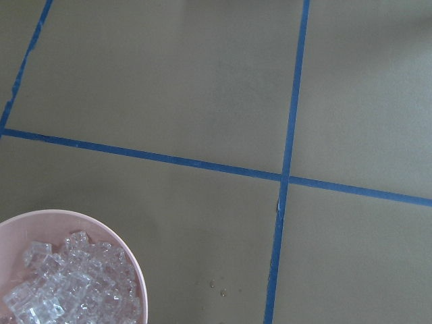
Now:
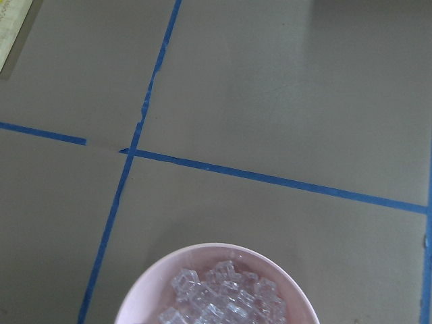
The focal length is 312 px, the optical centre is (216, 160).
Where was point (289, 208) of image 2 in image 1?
[154, 180]
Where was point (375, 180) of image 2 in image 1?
[236, 152]
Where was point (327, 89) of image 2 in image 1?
[197, 67]
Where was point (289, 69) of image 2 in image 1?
[162, 48]
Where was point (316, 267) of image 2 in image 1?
[177, 235]
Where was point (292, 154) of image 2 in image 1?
[160, 129]
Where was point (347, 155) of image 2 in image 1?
[212, 129]
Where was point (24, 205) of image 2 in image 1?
out of view
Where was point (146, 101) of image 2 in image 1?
[17, 80]
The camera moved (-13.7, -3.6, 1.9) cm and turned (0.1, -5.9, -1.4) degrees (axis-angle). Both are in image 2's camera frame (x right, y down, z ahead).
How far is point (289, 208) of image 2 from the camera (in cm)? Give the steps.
Match in image 1: (154, 180)
Lens distortion: small
Corrected for the turn = (154, 180) rotated by (-0.1, 5.9, 1.4) degrees = (186, 179)
Disparity in x = 186 − 289 = -103 px
Pixels from centre = 186 − 216 = -30 px
Depth = (focal length × move right − pixels from centre × move ahead) ÷ disparity = (312 × (-13.7) − (-30) × 1.9) ÷ (-103) = (-4274.4 − (-57)) ÷ (-103) = -4217.4 ÷ (-103) = 40.9 cm
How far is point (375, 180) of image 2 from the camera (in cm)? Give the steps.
Match in image 1: (236, 152)
Lens distortion: small
Corrected for the turn = (236, 152) rotated by (-0.1, 5.9, 1.4) degrees = (269, 153)
Disparity in x = 269 − 375 = -106 px
Pixels from centre = 269 − 216 = 53 px
Depth = (focal length × move right − pixels from centre × move ahead) ÷ disparity = (312 × (-13.7) − 53 × 1.9) ÷ (-106) = (-4274.4 − 100.7) ÷ (-106) = -4375.1 ÷ (-106) = 41.3 cm
